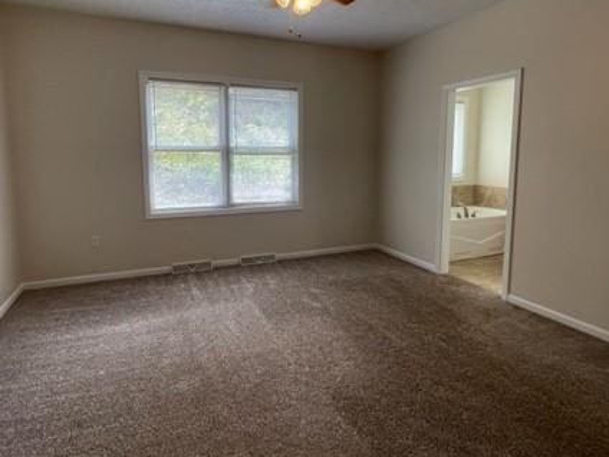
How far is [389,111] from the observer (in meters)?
4.74

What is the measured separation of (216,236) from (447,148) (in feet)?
9.02

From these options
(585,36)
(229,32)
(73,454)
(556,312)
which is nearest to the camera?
(73,454)

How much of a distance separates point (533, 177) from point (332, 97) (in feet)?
8.17

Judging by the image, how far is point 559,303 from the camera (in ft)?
10.2

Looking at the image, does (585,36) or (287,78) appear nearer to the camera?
(585,36)

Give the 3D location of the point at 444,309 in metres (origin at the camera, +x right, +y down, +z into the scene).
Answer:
(1.20, 0.68, 3.33)

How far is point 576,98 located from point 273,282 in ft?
9.99

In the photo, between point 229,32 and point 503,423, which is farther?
point 229,32

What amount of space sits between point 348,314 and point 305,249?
1753mm

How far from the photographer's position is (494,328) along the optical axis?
300 cm

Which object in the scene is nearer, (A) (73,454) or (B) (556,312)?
(A) (73,454)

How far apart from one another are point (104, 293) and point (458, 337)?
3.13 m

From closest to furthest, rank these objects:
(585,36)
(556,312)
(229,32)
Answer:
(585,36), (556,312), (229,32)

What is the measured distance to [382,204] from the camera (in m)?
5.08

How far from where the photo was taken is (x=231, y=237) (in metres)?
4.45

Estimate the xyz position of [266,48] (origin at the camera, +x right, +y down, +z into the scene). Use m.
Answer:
(-0.44, -2.11, 4.19)

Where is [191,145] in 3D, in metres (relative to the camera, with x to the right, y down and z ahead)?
(-1.25, -0.93, 4.08)

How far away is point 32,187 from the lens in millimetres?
3543

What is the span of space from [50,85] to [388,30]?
3456mm

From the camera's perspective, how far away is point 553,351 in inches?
105

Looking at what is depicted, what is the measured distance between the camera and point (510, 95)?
539 centimetres

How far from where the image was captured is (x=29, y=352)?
262 centimetres
